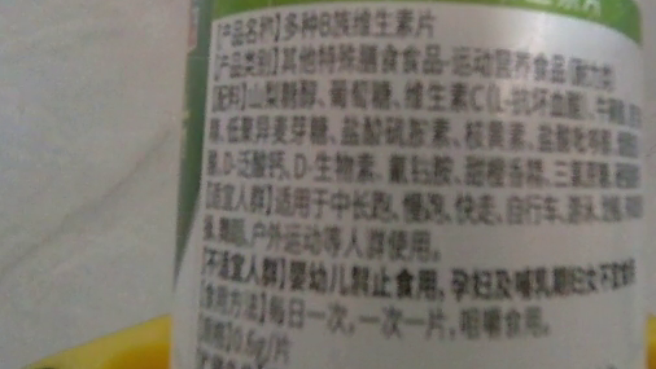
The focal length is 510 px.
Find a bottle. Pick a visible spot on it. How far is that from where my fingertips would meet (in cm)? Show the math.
Where the fingertips would meet: pixel (401, 314), depth ≈ 9.3 cm
Bottle: pixel (411, 203), depth ≈ 4.4 cm
Ahead = object depth - fingertip depth = 4.4 - 9.3 = -4.9 cm
Right of the fingertips ≈ 0.0 cm
Down from the fingertips ≈ -2.8 cm
Straight-line distance = √(ahead² + right² + down²) = √((-4.9)² + 0.0² + (-2.8)²) = 5.6 cm
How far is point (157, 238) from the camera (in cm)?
22.4
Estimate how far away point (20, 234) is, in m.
0.22
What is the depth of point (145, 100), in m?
0.28
